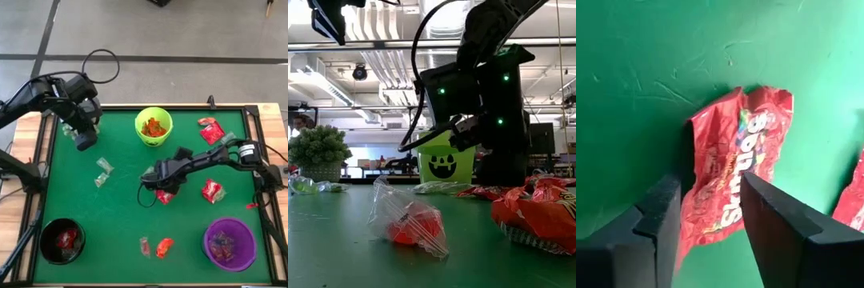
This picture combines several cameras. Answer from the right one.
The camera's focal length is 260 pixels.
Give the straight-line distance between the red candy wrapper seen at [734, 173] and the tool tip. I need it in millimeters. Approximately 10 mm.
